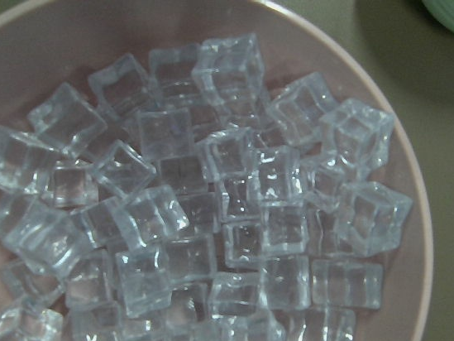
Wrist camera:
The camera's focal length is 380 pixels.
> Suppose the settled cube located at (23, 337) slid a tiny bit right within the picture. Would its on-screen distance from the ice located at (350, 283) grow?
no
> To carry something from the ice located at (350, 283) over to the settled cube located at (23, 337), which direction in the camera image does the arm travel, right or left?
left
